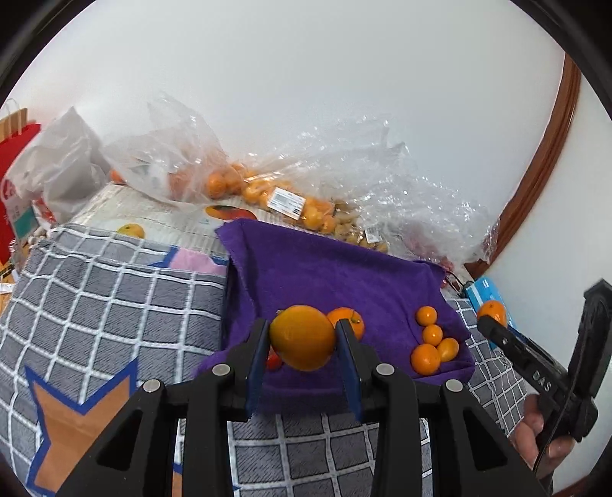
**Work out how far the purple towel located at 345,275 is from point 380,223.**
13.2cm

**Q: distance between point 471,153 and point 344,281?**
46.3cm

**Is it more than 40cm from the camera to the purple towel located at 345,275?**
no

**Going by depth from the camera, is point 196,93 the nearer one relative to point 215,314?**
no

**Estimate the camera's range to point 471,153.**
40.8cm

